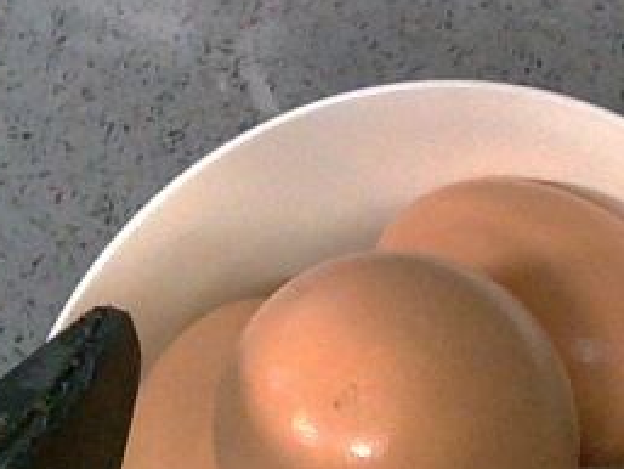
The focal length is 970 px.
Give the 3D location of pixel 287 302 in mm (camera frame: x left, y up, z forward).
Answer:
(2, -7, 103)

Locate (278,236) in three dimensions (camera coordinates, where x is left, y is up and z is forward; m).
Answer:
(0.005, 0.000, 0.164)

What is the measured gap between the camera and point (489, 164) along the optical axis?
0.501ft

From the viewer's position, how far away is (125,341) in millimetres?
105

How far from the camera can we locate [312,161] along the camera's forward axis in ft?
0.520

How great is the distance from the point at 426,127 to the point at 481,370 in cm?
6.5

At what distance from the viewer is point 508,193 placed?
0.481 ft

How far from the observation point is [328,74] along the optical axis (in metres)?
0.217

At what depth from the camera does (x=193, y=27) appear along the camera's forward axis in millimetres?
232

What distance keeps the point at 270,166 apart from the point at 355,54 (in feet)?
0.226

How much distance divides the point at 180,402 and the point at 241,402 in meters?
0.044

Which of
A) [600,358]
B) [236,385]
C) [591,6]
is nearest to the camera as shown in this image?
[236,385]

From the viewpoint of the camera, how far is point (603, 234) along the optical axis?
0.461ft

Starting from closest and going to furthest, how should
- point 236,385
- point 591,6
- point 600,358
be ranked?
point 236,385, point 600,358, point 591,6

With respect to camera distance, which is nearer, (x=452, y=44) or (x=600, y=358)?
(x=600, y=358)

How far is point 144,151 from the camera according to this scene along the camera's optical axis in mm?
220

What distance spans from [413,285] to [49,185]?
140mm

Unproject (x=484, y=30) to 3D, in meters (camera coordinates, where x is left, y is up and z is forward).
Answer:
(-0.039, 0.046, 0.212)

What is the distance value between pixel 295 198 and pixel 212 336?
0.087 ft

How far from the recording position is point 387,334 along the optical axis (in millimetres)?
96

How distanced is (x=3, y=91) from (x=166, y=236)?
10.2cm

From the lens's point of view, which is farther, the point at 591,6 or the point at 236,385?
the point at 591,6
